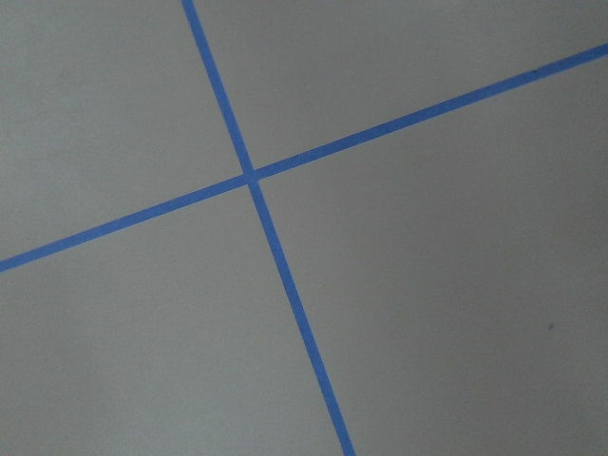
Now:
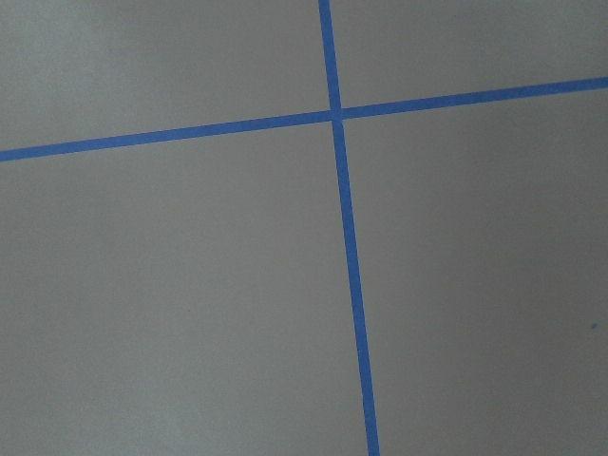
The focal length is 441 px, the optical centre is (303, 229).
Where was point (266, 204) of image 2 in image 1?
[203, 280]
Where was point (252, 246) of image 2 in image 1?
[199, 324]
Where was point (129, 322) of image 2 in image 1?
[98, 425]
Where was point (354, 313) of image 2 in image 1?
[314, 367]
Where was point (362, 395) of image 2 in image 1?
[340, 446]
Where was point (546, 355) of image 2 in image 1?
[510, 366]
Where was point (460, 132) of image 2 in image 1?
[374, 167]
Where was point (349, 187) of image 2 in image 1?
[279, 245]
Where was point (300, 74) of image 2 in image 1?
[206, 145]
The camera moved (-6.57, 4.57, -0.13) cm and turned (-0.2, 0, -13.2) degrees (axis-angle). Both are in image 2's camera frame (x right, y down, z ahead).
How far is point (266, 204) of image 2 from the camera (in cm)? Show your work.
Match in image 1: (203, 280)
Lens distortion: small
Corrected for the turn = (203, 280) rotated by (0.2, 0, 13.2) degrees = (194, 254)
Disparity in x = 194 - 266 = -72 px
Pixels from centre = 194 - 303 = -109 px
Depth = (focal length · move right - pixels from centre · move ahead) / disparity = (441 · (-6.57) - (-109) · (-0.13)) / (-72) = (-2897.37 - 14.17) / (-72) = -2911.54 / (-72) = 40.4 cm
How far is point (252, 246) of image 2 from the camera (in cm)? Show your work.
Match in image 1: (199, 324)
Lens distortion: small
Corrected for the turn = (199, 324) rotated by (0.2, 0, 13.2) degrees = (180, 296)
Disparity in x = 180 - 252 = -72 px
Pixels from centre = 180 - 303 = -123 px
Depth = (focal length · move right - pixels from centre · move ahead) / disparity = (441 · (-6.57) - (-123) · (-0.13)) / (-72) = (-2897.37 - 15.99) / (-72) = -2913.36 / (-72) = 40.5 cm
